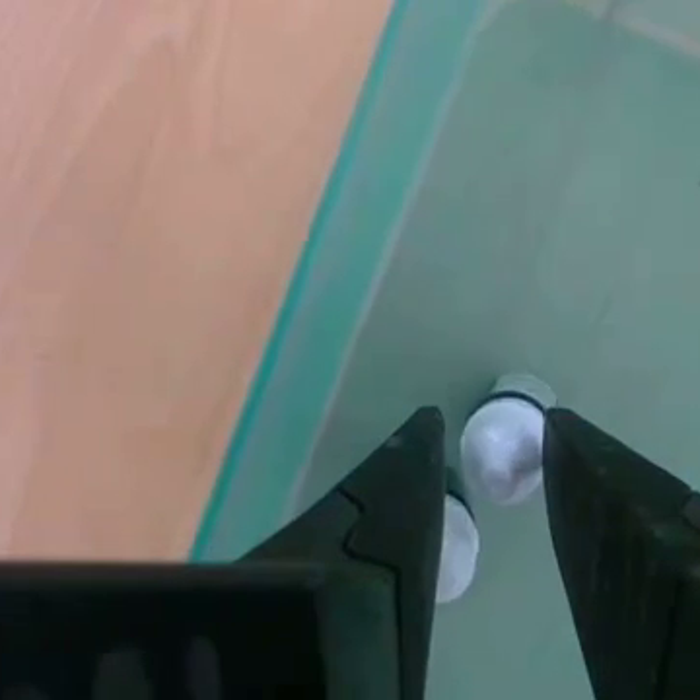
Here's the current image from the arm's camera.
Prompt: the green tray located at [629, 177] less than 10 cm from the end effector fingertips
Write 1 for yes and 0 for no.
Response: 1

